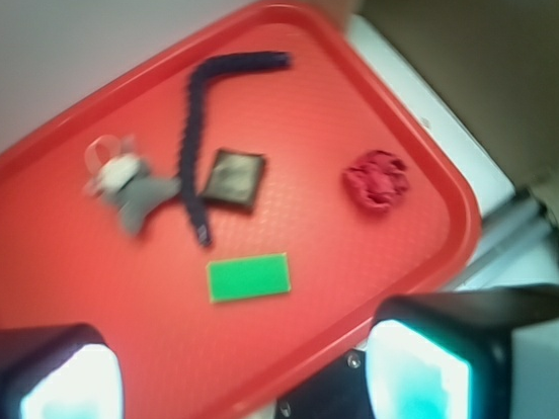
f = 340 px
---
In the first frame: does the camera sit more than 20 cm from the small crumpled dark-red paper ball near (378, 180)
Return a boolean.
True
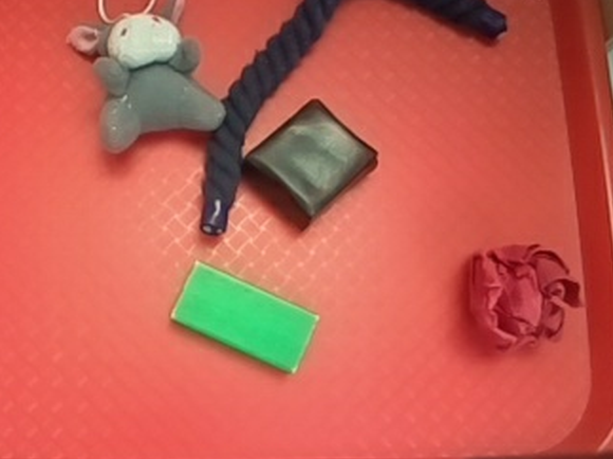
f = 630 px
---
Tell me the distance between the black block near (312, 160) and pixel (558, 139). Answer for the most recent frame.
13.5 cm.
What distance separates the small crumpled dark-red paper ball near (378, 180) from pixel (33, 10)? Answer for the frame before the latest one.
28.1 cm.
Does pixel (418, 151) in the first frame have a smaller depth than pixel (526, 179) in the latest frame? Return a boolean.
True
